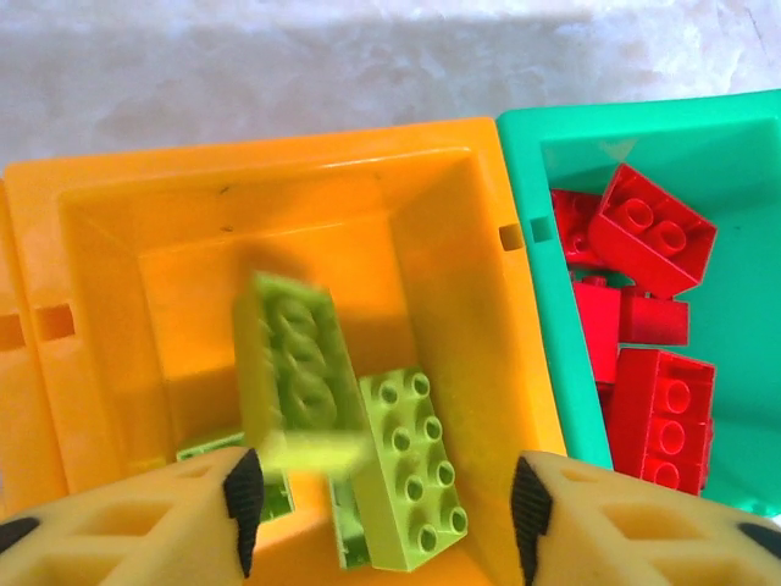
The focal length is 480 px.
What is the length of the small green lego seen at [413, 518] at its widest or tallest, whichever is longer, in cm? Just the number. 6.3
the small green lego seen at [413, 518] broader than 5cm No
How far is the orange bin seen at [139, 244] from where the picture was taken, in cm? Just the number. 15.3
